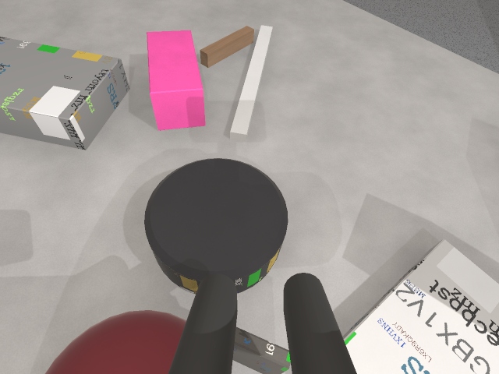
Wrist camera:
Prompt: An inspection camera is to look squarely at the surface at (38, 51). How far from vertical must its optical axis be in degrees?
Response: 0°

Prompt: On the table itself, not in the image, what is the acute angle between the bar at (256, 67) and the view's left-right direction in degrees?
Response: 81°

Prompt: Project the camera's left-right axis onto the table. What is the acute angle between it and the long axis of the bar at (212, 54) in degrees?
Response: 50°

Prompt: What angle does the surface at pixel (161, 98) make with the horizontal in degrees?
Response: 90°

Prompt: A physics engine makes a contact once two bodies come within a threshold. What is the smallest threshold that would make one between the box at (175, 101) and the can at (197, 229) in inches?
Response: 2.5 inches

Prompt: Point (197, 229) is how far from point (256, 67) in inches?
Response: 8.2 inches

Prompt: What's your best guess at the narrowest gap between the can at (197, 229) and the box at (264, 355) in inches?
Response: 1.0 inches

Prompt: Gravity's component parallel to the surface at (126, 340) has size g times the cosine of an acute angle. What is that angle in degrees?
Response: 54°

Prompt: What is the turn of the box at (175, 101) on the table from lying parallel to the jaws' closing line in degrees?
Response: 77°

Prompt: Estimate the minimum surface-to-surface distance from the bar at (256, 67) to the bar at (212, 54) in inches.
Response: 0.2 inches

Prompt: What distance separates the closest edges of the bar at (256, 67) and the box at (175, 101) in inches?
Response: 0.9 inches

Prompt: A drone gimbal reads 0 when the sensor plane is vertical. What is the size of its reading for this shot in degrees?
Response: 54°

